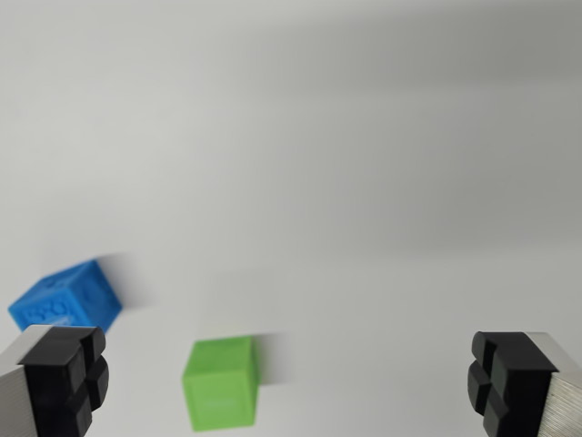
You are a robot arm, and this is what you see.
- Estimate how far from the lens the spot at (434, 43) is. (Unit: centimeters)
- It's roughly 34.8cm from the lens.
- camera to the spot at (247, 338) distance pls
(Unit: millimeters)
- Maybe 424mm.
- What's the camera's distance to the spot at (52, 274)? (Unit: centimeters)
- About 40.6cm.
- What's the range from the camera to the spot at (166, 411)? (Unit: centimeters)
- It's 45.3cm away.
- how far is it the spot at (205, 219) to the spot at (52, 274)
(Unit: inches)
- My estimate is 5.7in.
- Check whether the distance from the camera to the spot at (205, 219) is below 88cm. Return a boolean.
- true
